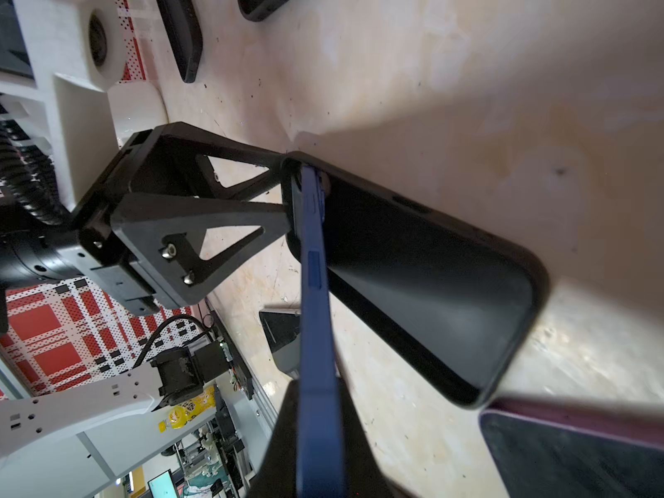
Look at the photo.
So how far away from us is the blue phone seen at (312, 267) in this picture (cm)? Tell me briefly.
Close to 9.5 cm.

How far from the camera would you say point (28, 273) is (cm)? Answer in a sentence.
Its depth is about 15.5 cm.

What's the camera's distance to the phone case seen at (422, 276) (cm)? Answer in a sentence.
The depth is 12.3 cm.

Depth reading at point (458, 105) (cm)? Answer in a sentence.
That's 9.5 cm.

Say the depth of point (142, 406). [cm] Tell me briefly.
41.9 cm.

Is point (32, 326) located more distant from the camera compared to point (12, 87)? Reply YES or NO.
YES.

